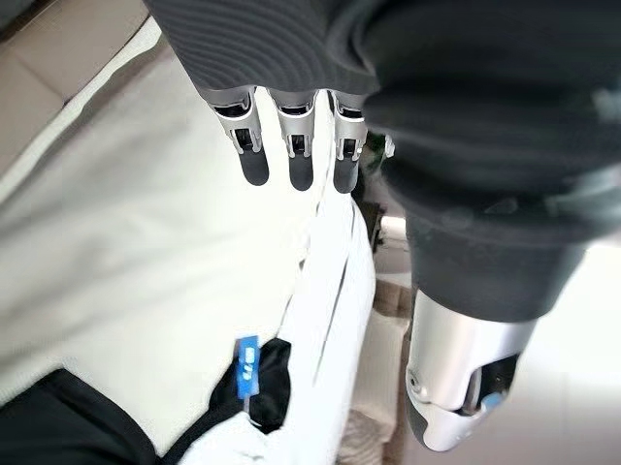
<question>I want the one farther from the camera, point 278,390 or point 81,426.</question>
<answer>point 278,390</answer>
<question>Guess how far point 172,240 is from the lens. (Unit: mm) Digits only.</question>
<answer>357</answer>
<question>Depth ordering question: point 313,196 in front of point 239,228 relative to the camera?</question>
<answer>no</answer>
<question>whether point 150,32 is farther from the viewer than point 289,320</question>
<answer>no</answer>
